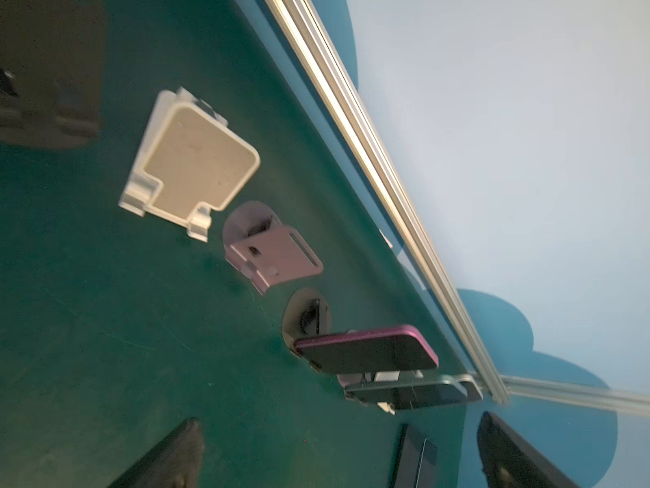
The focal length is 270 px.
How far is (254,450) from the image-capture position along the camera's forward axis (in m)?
0.28

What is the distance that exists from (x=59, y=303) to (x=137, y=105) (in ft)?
0.54

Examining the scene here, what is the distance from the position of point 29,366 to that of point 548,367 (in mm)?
891

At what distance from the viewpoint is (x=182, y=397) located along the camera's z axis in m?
0.24

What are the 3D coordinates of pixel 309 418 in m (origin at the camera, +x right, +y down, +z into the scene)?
(-0.019, 0.210, 0.335)

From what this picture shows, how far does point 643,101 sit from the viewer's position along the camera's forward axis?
0.27 m

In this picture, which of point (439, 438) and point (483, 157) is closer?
point (483, 157)

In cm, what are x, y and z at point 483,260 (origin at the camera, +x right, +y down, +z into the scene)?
(29.0, 3.0, 48.1)

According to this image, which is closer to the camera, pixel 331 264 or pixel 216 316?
pixel 216 316

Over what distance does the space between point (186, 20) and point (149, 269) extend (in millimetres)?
239

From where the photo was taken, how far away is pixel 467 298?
1.869 ft

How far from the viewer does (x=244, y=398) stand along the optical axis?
280mm

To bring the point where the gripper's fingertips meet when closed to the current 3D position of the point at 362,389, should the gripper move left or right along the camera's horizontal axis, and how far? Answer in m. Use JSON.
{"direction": "right", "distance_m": 0.046}

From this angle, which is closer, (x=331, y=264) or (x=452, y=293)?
(x=331, y=264)

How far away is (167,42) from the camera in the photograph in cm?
28.9

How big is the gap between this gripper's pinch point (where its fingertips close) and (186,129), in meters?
0.20

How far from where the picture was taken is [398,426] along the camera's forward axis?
47.3cm

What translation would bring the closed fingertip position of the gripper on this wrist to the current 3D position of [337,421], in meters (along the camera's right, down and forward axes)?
(0.015, 0.177, 0.280)

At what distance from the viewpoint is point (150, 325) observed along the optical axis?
235 mm

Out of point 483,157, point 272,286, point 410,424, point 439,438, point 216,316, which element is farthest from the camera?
point 439,438

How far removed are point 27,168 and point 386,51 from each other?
34.0 centimetres

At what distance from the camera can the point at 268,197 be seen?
1.129 ft

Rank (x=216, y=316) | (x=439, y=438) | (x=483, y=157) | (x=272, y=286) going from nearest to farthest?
(x=216, y=316) < (x=272, y=286) < (x=483, y=157) < (x=439, y=438)

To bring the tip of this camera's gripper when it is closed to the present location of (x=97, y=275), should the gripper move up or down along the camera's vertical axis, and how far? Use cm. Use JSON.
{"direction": "up", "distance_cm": 3.7}

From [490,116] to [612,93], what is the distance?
106 mm

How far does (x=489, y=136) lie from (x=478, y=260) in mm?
225

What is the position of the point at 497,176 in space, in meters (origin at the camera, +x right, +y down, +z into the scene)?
(0.239, -0.084, 0.374)
